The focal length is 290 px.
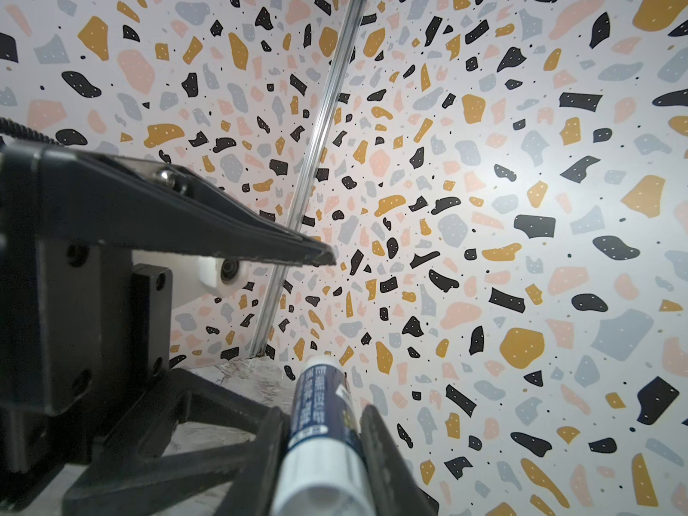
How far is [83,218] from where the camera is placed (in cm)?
6.6

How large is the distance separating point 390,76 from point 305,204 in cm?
36.3

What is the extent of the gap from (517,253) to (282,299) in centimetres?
58.4

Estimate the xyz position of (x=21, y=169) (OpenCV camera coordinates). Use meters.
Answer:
(-0.072, -0.019, 0.059)

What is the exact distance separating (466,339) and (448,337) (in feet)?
0.104

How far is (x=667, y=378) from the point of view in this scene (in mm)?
403

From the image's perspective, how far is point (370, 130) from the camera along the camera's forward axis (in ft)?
2.368

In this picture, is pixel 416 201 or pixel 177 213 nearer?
pixel 177 213

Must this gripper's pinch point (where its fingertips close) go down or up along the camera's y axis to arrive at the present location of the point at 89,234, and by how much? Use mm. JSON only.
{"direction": "up", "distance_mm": 55}

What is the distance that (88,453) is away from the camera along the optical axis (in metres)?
0.097

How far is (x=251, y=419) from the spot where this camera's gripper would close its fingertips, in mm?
45

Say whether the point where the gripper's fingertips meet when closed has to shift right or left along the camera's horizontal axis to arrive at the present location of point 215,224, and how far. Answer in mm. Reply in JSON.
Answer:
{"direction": "left", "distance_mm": 28}

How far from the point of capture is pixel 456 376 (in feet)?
1.804

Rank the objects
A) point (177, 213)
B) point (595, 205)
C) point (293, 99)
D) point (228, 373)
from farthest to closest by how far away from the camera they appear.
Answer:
1. point (293, 99)
2. point (228, 373)
3. point (595, 205)
4. point (177, 213)

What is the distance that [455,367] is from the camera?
55.1 cm

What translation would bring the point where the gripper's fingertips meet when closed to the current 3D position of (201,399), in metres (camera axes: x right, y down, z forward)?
(-0.058, 0.011, 0.035)

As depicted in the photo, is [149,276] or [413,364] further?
[413,364]

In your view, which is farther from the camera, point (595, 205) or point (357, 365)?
point (357, 365)

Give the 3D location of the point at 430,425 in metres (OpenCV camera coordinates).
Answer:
(0.160, 0.295, 0.565)

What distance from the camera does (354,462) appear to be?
70mm

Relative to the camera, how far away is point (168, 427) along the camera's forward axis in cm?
11.9

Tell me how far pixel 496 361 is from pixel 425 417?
0.168m

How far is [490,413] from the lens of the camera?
0.512 m

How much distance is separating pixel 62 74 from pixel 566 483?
0.957 metres

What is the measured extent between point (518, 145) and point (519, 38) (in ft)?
0.625

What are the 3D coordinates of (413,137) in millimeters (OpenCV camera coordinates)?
(149, -250, 653)

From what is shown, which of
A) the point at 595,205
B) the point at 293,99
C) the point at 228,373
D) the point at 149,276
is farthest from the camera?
the point at 293,99
